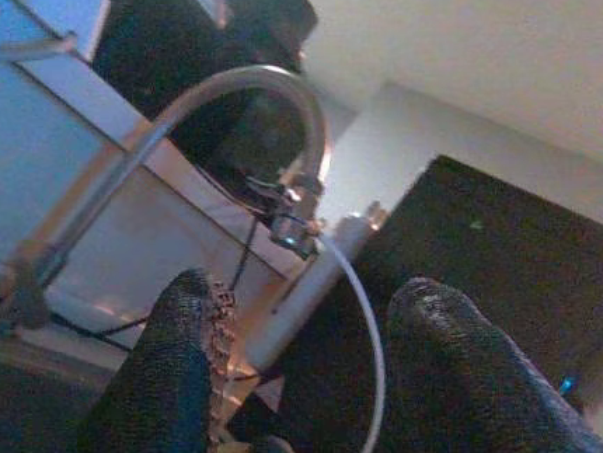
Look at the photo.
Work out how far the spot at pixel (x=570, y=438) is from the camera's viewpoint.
It's roughly 0.062 metres from the lens.
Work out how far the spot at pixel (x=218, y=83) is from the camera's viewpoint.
It's roughly 0.477 metres from the lens.
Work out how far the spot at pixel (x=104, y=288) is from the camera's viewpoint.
It's roughly 0.608 metres from the lens.
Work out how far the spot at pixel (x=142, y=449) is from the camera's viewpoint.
It's roughly 0.058 metres from the lens.
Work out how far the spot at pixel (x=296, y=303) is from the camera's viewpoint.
It's roughly 0.710 metres from the lens.
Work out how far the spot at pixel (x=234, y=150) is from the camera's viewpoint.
It's roughly 0.642 metres from the lens.
